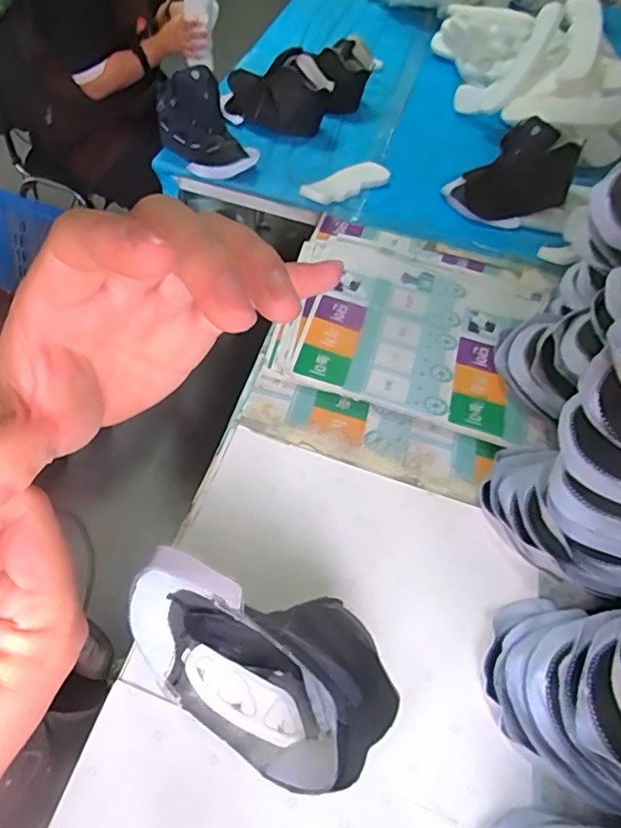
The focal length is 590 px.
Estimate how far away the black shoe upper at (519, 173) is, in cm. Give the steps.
Endpoints: (463, 216), (561, 132)
Physical size ≈ 28.9 cm
Apparent size = √((561 - 463)² + (216 - 132)²) = 129 px
Depth = focal length × physical size / apparent size = 590 × 28.9 / 129 = 132.2 cm
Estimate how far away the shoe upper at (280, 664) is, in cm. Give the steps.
Endpoints: (154, 552), (378, 742)
Physical size ≈ 30.4 cm
Apparent size = √((378 - 154)² + (742 - 552)²) = 294 px
Depth = focal length × physical size / apparent size = 590 × 30.4 / 294 = 61.0 cm
